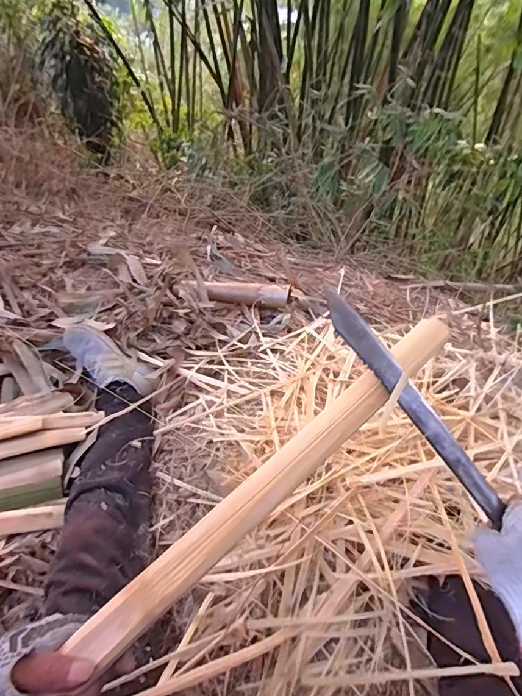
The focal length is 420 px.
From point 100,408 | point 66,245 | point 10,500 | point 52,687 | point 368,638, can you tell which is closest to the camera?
point 52,687

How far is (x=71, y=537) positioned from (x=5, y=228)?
4.547 ft

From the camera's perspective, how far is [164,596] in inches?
13.98

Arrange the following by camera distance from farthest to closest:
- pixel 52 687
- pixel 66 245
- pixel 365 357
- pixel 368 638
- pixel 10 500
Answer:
1. pixel 66 245
2. pixel 10 500
3. pixel 368 638
4. pixel 365 357
5. pixel 52 687

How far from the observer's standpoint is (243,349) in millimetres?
1125

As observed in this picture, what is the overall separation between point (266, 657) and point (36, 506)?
0.471 meters

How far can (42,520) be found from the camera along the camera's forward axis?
752 mm

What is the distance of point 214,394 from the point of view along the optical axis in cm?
98.2

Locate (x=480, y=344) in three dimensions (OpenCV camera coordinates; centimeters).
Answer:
(54.0, -0.8, 104.6)

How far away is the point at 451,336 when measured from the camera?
1106mm

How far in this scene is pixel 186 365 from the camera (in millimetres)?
1047

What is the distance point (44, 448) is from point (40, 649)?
1.893ft

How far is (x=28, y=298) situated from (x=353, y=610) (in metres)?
1.133

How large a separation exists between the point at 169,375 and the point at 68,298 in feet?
1.470

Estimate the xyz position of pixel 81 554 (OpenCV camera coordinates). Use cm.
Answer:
(-26.0, 29.9, 61.6)

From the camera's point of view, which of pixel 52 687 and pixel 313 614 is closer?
pixel 52 687

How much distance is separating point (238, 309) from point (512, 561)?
1.056 meters

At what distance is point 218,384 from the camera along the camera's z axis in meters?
0.988

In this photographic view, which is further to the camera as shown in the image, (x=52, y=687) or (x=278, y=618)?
(x=278, y=618)

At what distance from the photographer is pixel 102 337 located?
990 mm

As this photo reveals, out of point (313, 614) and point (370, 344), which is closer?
point (370, 344)

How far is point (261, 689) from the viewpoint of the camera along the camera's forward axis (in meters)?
0.628

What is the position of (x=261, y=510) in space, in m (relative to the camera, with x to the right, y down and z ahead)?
(0.001, 0.151, 0.394)
